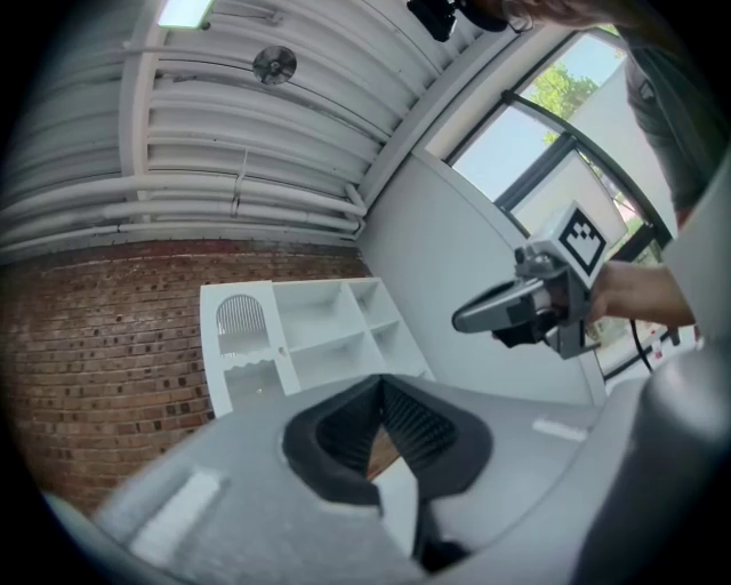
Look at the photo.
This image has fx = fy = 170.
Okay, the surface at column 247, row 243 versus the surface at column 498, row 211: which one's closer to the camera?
The surface at column 498, row 211

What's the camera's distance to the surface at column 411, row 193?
129.0cm

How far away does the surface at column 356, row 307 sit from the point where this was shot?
94.7cm

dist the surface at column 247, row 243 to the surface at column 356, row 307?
98.3cm

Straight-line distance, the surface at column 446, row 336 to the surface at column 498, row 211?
88.6cm

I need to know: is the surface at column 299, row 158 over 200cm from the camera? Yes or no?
No

